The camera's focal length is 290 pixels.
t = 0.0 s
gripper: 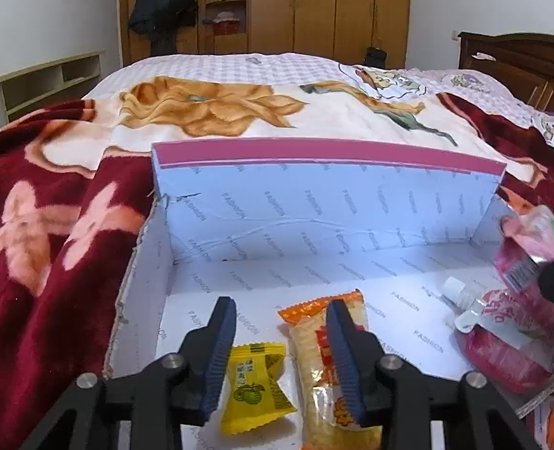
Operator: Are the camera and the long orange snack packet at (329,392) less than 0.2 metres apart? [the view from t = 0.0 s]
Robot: yes
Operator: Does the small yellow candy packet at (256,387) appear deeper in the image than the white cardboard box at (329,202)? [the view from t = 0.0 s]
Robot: no
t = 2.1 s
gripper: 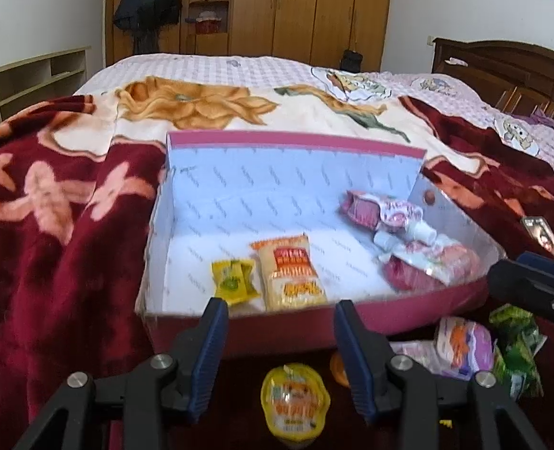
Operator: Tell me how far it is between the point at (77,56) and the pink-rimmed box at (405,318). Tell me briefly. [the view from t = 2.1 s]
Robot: Approximately 2.301 metres.
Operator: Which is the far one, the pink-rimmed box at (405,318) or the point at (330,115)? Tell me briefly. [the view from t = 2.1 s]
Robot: Farther: the point at (330,115)
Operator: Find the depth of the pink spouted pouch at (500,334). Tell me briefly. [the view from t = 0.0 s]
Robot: 0.115 metres.
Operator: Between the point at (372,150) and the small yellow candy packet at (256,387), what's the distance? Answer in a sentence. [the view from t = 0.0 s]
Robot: It comes to 0.154 metres.
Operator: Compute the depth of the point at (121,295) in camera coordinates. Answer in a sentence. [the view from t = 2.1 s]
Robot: Its depth is about 0.189 metres.
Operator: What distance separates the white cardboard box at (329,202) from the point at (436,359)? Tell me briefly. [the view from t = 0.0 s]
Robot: About 0.125 metres apart.
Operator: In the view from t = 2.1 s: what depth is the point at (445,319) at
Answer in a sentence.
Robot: The point at (445,319) sits about 0.189 metres away.
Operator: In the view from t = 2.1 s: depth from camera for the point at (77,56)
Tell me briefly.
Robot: About 1.429 metres from the camera.
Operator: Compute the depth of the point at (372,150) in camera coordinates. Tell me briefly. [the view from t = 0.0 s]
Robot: Maybe 0.179 metres.
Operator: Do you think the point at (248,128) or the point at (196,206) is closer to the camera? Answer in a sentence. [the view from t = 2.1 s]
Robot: That's the point at (196,206).
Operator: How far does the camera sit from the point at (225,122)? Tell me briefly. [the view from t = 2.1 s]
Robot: 0.481 metres.
